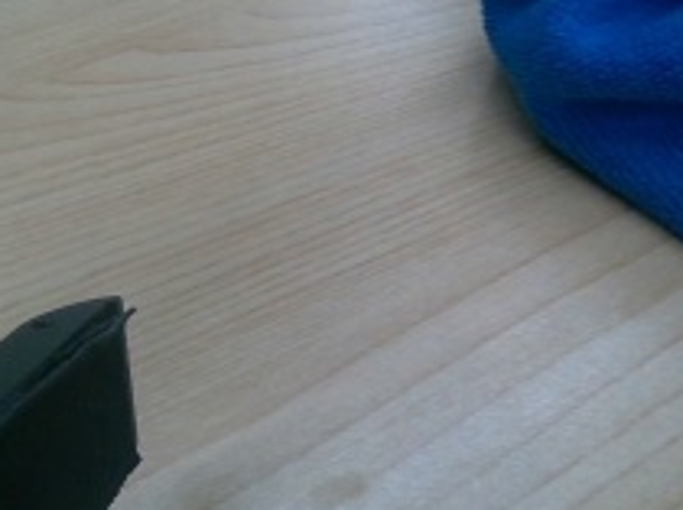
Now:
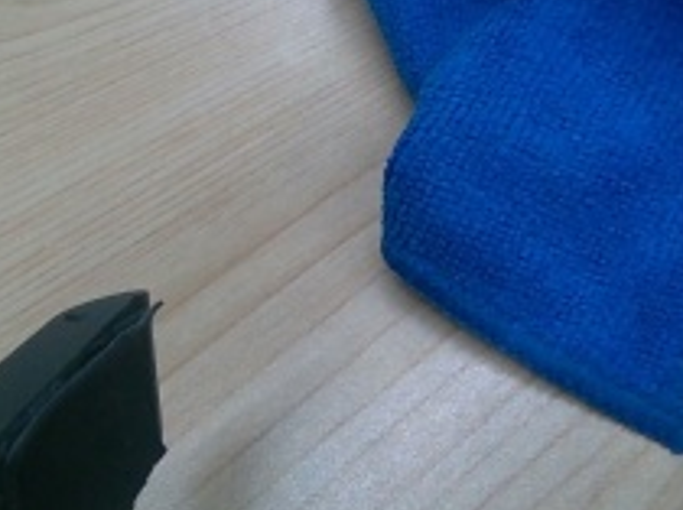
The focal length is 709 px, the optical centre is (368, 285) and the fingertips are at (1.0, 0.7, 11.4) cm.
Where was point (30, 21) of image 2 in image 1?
[258, 32]
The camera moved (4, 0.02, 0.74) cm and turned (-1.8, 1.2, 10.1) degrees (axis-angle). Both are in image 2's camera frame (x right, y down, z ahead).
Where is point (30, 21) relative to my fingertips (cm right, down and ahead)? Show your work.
Match in image 1: (258, 32)
Lens distortion: small
With the camera's turn undone = (258, 32) rotated by (1.8, -1.2, -10.1) degrees = (196, 31)
Disparity in x = 196 - 30 = 166 px
Pixels from centre = 196 - 368 = -172 px
Depth = (focal length * move right - pixels from centre * move ahead) / disparity = (709 * 4 - (-172) * 0.74) / 166 = (2836 - (-127.28)) / 166 = 2963.28 / 166 = 17.9 cm
Right of the camera ~ -8.6 cm
Down from the camera ~ -6.8 cm
Offset = (right, down, depth) - fingertips = (-8.6, -6.8, 17.9) - (1.0, 0.7, 11.4) = (-9.6, -7.5, 6.5) cm
Would closing now pinch that exact spot? no
